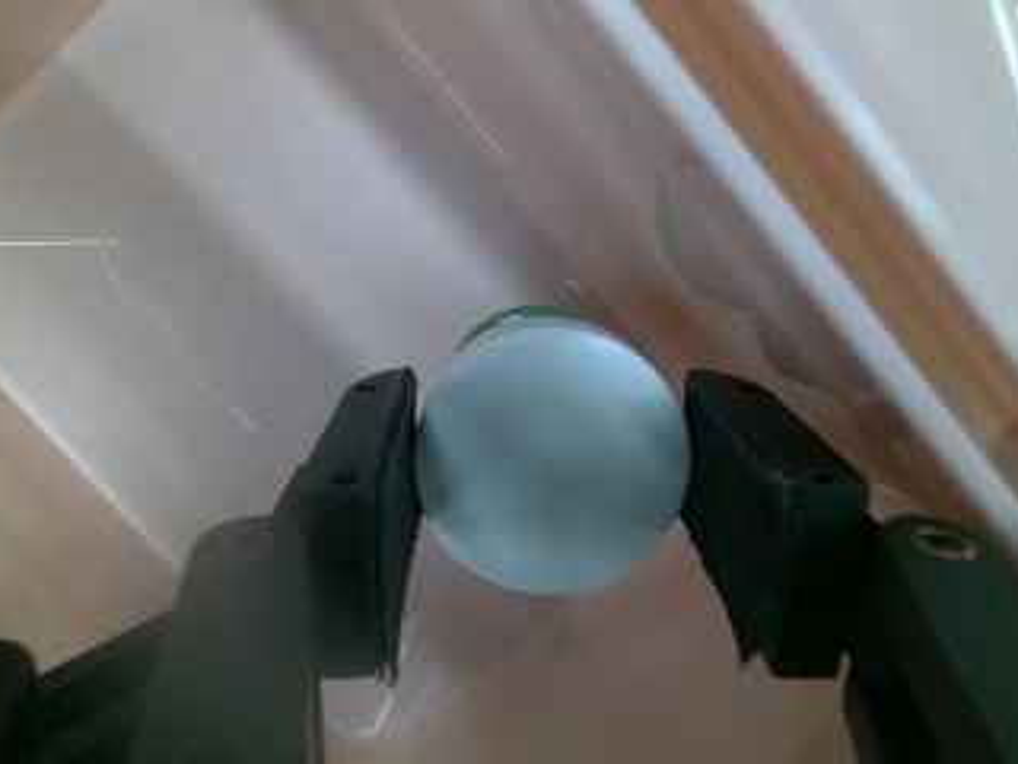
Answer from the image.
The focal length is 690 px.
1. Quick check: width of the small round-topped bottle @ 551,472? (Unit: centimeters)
Just about 3.5 cm.
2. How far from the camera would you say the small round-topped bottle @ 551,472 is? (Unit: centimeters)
Looks like 8.8 cm.
